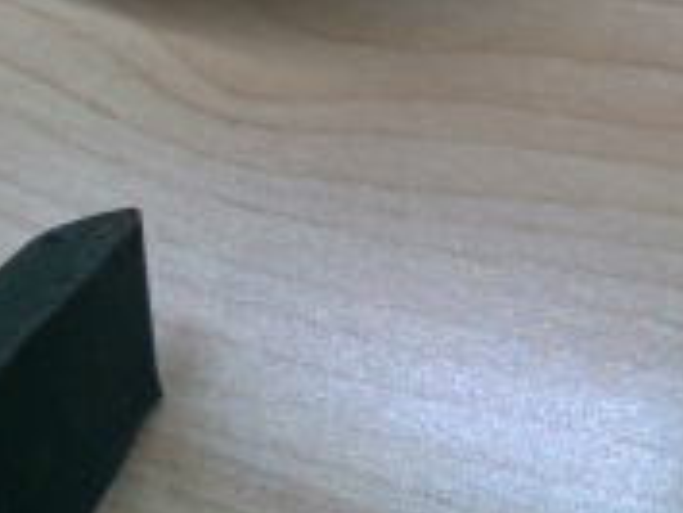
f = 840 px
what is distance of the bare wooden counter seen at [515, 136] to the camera 11.9 cm
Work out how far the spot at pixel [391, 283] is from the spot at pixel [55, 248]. 4.4 cm
